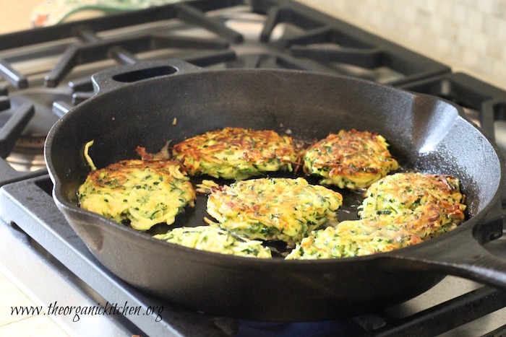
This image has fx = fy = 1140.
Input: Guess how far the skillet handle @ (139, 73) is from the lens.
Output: 34.7in
